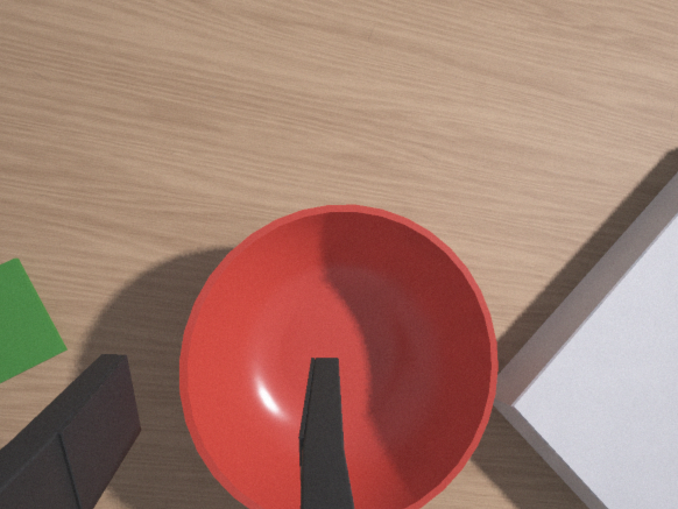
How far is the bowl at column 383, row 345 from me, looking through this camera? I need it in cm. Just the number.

22.6

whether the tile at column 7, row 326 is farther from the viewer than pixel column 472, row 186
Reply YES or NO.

NO

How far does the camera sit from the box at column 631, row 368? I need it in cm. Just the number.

22.3

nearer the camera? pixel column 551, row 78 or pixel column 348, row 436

pixel column 348, row 436

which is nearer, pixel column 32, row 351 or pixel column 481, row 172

pixel column 32, row 351

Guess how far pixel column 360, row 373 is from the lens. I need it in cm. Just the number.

22.3

